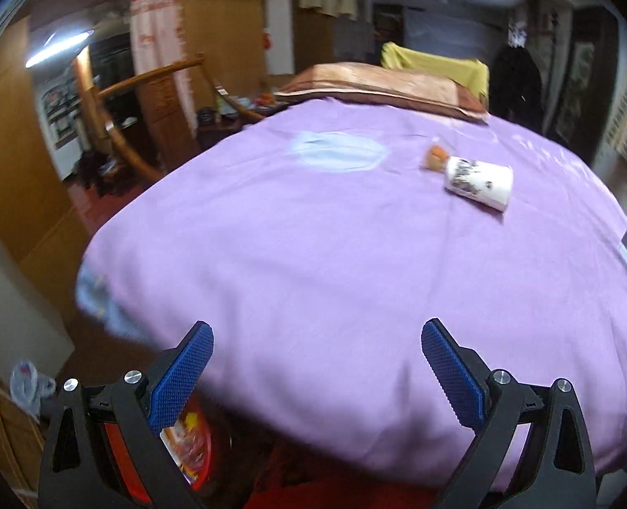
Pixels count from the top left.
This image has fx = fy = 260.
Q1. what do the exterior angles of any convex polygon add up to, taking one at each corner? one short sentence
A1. they always add up to 360 degrees.

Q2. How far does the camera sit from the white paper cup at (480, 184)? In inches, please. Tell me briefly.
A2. Somewhere near 10 in.

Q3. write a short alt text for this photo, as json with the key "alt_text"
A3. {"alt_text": "an open two-fingered gripper facing a bed with a light purple sheet, with a cup on its side and a pillow at the far end"}

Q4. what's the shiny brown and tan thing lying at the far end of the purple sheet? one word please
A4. pillow

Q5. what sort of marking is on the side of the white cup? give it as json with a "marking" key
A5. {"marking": "dark printed design"}

